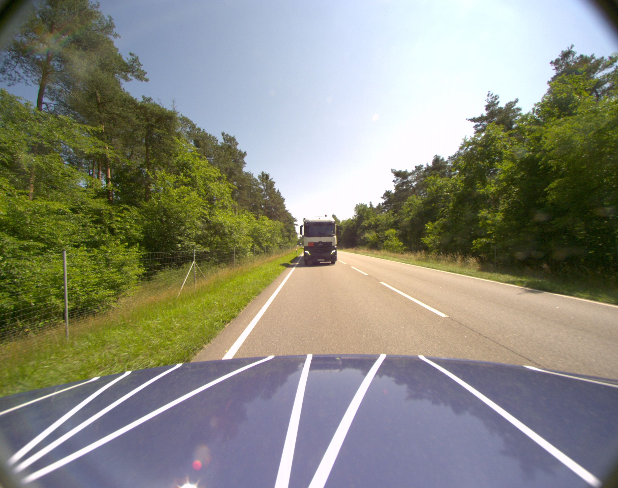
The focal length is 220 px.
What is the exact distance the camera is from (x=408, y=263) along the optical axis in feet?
51.1

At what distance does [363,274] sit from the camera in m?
11.4

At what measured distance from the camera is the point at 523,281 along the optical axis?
8.38 metres

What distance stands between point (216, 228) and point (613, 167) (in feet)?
70.9

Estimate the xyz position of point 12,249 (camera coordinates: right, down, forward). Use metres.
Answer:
(-8.33, 0.08, 6.08)

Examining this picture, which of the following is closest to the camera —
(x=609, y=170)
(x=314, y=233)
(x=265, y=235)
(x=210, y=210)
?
(x=609, y=170)

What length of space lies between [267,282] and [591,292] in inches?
416

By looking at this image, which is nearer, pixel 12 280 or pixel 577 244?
pixel 12 280

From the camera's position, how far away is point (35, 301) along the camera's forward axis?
19.0 feet

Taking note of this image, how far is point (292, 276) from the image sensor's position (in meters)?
11.7

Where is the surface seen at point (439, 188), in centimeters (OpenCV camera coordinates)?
(1621, -730, 2731)

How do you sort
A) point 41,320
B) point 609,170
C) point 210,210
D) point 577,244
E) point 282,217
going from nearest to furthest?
point 41,320 < point 609,170 < point 577,244 < point 210,210 < point 282,217

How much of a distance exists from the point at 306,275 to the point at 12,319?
31.9ft

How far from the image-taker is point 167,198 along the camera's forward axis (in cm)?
1346

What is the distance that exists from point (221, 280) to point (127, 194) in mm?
13504

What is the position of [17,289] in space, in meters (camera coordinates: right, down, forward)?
(-8.82, 1.30, 6.54)

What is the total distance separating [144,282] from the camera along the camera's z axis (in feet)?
38.4

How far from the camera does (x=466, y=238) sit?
19.2m

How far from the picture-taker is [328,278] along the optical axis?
33.2 feet

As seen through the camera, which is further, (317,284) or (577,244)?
(577,244)

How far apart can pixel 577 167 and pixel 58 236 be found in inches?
756

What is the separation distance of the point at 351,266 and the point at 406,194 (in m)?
40.4
